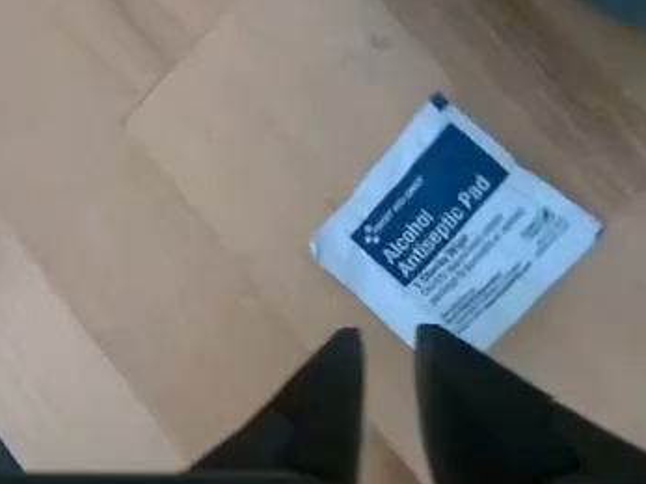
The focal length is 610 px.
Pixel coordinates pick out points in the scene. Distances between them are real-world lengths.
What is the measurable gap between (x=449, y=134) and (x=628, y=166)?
0.04 m

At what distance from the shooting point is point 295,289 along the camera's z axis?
5.69 inches

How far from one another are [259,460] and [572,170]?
0.323 feet

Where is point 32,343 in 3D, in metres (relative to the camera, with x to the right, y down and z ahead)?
(-0.079, 0.028, 0.163)

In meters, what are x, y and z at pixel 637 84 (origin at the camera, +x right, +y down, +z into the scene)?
(0.066, -0.033, 0.125)

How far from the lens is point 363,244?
0.458 ft

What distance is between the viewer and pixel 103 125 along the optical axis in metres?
0.16

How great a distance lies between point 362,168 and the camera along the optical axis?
14.0 cm

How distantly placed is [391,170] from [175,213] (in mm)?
55

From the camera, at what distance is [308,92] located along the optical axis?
0.14 metres

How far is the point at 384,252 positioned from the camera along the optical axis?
139 millimetres

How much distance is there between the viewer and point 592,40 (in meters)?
0.13

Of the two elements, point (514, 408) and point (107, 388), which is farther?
point (107, 388)

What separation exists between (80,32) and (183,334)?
82 mm

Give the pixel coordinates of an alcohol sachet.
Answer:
[457,226]

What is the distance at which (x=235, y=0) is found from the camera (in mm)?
146

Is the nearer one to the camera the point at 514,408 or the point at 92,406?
the point at 514,408
